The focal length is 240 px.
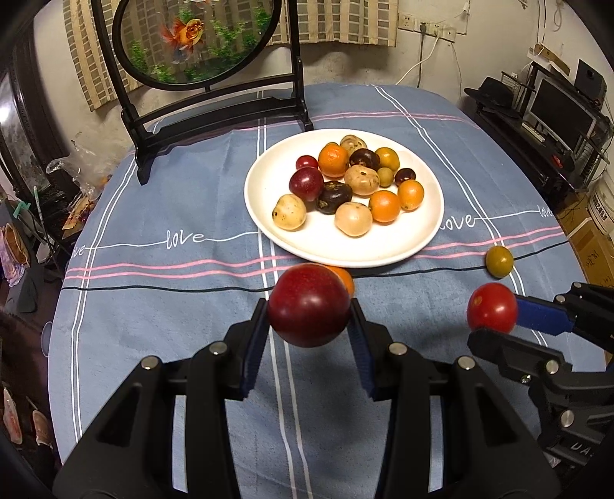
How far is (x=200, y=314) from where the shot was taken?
8.84 inches

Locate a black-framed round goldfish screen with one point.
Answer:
(192, 38)

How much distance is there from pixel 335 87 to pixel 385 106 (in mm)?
160

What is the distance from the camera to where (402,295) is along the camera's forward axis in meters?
0.228

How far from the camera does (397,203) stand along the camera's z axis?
25.7 centimetres

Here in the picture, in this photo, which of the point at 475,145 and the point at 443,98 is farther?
the point at 443,98

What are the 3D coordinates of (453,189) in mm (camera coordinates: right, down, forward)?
(224, -82, 303)

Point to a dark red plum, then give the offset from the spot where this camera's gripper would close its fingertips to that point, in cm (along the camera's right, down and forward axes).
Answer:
[309, 305], offset (0.1, -0.8, -3.3)

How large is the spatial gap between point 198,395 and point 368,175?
28.3 cm

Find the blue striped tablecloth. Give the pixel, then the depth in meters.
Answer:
(154,307), 0.226 meters

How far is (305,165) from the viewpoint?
12.19 inches

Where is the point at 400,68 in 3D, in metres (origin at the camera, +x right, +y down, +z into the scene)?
(0.454, -0.848, 0.848)

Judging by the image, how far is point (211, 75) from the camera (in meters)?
0.320

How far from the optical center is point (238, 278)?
247mm

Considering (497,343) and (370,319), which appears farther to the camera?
(370,319)

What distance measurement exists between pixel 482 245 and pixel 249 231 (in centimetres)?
30.5

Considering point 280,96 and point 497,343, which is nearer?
point 497,343

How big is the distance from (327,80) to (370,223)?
0.992 metres

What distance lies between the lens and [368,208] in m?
0.258

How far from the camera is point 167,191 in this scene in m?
0.340

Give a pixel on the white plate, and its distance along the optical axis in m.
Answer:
[265, 227], 0.248 m
